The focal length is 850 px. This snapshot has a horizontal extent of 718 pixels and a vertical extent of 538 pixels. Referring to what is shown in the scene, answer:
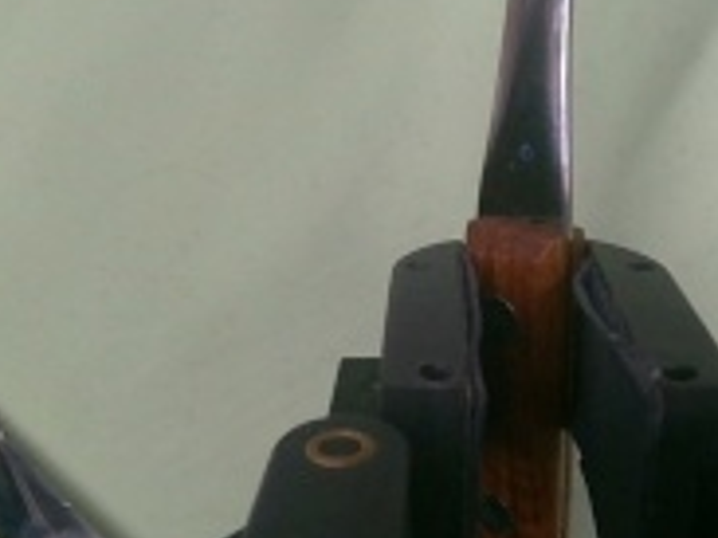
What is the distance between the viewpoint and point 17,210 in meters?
0.171

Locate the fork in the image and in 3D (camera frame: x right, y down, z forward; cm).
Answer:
[527,312], at (1.9, 0.5, 9.3)

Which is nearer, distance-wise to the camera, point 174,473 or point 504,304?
point 504,304

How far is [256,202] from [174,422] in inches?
1.70

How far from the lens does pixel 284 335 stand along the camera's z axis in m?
0.156

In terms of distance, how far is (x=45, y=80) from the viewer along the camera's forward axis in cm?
17.2

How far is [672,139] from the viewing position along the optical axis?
143mm

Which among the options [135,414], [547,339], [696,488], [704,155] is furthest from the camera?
[135,414]

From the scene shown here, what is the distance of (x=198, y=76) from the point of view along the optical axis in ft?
0.539

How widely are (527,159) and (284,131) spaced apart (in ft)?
0.230

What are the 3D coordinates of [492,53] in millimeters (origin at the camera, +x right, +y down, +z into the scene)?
(24, -39, 151)

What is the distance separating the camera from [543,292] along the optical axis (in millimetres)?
93

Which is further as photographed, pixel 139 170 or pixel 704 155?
pixel 139 170

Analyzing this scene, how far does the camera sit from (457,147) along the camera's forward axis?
15.2 centimetres

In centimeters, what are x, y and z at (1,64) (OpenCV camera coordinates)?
(-7.0, -4.0, 17.4)

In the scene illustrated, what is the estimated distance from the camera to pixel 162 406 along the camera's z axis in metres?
0.161

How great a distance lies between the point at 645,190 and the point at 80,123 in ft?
0.351

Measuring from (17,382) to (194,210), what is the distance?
4.8 cm
